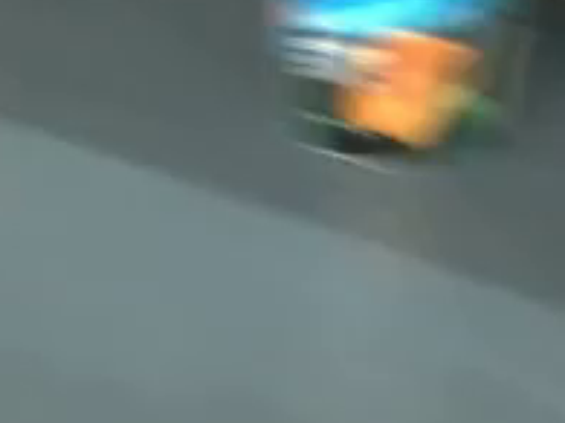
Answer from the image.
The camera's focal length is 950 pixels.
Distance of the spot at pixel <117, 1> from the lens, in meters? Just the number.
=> 0.423
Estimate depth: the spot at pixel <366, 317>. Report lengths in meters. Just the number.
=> 0.256
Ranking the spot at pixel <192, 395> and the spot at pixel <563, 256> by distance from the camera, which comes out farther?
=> spot at pixel <563, 256>
